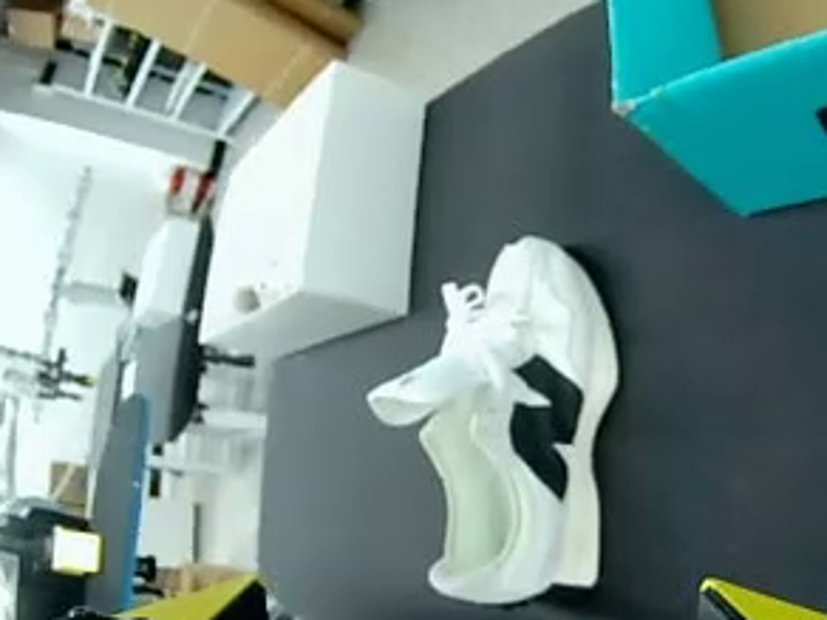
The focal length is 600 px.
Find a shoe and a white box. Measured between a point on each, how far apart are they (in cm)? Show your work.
Shoe: pixel (522, 377), depth ~ 43.5 cm
White box: pixel (321, 205), depth ~ 61.7 cm
Offset in the image plane ~ 27.7 cm
Depth offset = 61.7 - 43.5 = 18.2 cm
Total distance = sqrt(offset in the image plane**2 + depth offset**2) = sqrt(27.7**2 + 18.2**2) = 33.1 cm
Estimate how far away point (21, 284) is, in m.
3.665
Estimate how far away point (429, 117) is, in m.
0.734
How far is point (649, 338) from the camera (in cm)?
44.0
